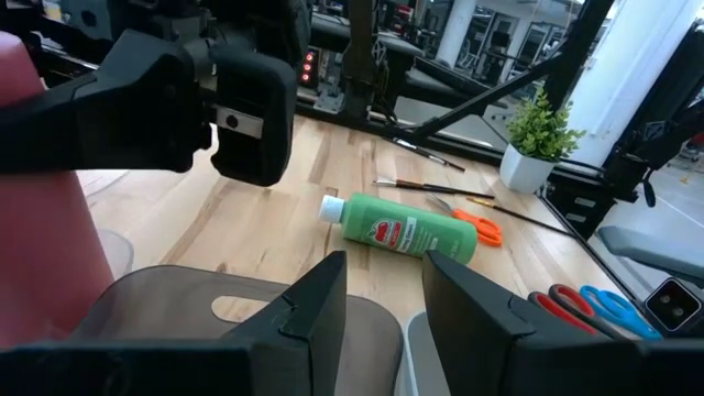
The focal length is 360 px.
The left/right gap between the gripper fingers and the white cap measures 33 mm to the left.
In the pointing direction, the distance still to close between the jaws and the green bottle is 229 mm.
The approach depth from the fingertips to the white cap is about 248 mm.
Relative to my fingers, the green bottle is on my right.
